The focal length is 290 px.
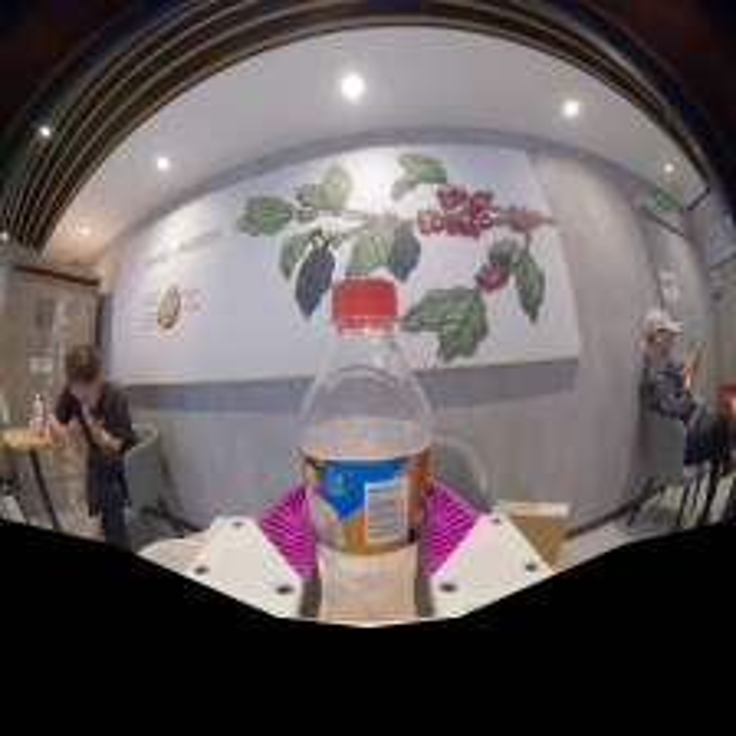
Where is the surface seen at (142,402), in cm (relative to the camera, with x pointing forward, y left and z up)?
(150.5, 155.0, -24.5)

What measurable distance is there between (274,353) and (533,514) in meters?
1.232

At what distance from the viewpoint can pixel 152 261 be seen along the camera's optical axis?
56.84 inches

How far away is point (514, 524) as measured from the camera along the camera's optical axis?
26.8 centimetres

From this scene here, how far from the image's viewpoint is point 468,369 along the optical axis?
3.923 feet

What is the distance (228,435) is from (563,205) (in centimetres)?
224.8

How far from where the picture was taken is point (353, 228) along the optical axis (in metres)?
1.231

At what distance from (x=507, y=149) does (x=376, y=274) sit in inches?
44.19

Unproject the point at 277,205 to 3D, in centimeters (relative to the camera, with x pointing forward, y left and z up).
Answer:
(129.0, 47.8, 85.2)

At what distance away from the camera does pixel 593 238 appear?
1092 mm

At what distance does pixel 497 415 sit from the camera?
1.179m

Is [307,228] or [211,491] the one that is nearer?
[307,228]

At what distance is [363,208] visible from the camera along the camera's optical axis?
1.223 m

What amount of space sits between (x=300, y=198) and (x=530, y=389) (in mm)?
1458

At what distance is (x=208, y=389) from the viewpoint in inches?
55.12

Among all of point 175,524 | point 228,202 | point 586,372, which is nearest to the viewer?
point 586,372

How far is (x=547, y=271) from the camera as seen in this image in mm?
1107

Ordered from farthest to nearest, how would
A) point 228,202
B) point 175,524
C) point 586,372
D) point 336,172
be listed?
point 175,524, point 228,202, point 336,172, point 586,372

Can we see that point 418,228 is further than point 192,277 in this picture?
No

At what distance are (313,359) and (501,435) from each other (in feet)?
2.989

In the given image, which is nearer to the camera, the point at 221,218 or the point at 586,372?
the point at 586,372

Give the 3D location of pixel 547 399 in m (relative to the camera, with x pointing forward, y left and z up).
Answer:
(1.146, -0.830, -0.150)

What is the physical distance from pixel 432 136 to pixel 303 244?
0.970 m
